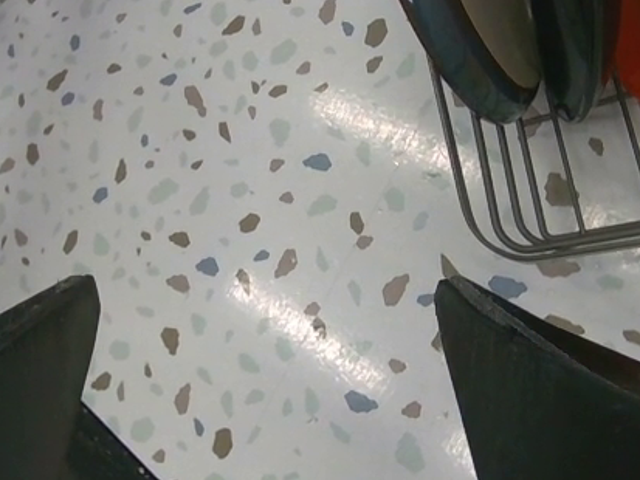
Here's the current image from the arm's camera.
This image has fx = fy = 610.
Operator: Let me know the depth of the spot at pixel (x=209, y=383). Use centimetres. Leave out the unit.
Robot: 40
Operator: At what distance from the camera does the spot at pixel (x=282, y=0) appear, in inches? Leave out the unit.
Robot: 16
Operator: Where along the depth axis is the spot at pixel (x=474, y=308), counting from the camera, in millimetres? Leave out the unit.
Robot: 124
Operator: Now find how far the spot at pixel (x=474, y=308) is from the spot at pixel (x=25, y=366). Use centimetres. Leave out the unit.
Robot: 8
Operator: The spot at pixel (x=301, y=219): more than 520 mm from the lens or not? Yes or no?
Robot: no
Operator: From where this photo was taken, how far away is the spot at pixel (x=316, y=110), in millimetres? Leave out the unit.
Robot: 391
